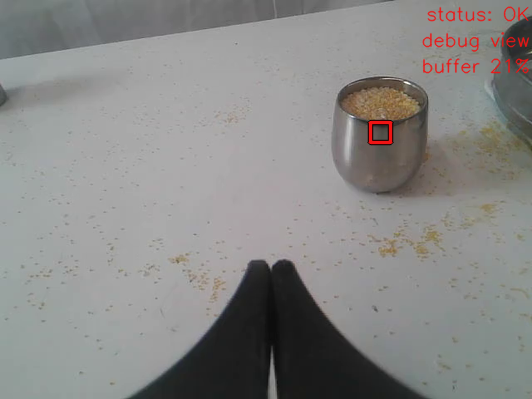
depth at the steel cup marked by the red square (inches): 11.4
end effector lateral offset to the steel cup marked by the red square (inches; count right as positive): 3.1
